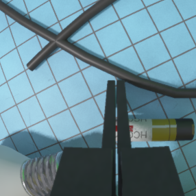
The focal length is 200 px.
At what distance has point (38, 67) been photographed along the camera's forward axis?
0.137 m

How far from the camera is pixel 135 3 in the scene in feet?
0.394

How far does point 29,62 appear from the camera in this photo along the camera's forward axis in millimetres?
131

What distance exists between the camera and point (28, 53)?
13.8 cm
